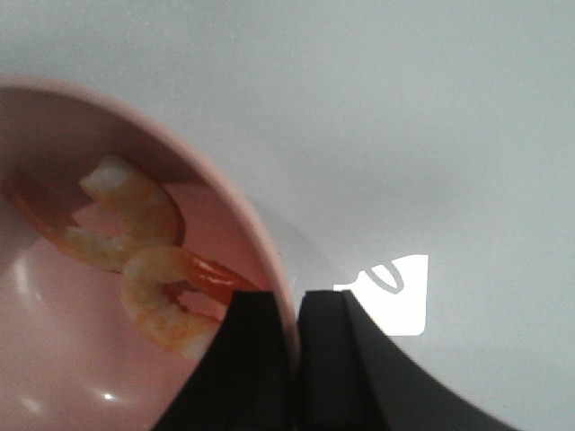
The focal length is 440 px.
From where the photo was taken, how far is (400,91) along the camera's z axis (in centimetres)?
16.2

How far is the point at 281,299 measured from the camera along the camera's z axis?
105 millimetres

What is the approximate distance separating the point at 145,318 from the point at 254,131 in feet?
0.255

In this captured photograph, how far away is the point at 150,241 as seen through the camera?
6.20 inches

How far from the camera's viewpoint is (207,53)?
16.1 centimetres

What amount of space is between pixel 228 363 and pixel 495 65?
0.140 metres

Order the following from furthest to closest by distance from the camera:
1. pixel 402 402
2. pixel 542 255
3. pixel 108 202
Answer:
1. pixel 542 255
2. pixel 108 202
3. pixel 402 402

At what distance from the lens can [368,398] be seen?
0.073 meters

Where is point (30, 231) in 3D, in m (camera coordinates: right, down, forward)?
(-0.092, 0.009, 0.161)

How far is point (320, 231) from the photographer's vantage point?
17.1 cm

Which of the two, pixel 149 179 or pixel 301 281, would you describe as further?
pixel 301 281

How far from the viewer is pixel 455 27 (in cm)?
15.8

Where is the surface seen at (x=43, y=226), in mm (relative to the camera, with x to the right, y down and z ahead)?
(-84, 8, 156)

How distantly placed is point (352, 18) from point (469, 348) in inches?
5.28

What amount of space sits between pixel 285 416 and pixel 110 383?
0.124 meters

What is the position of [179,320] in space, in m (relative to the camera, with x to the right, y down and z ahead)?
(-0.037, 0.041, 0.156)

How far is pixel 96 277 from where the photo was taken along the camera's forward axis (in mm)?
166

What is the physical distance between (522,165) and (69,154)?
15.8cm

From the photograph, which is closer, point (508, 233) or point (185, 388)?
point (185, 388)

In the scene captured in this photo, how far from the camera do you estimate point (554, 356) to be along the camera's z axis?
0.176m

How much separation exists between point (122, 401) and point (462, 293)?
13.6cm

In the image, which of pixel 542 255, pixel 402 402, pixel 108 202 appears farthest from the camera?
pixel 542 255

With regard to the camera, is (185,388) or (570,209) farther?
(570,209)
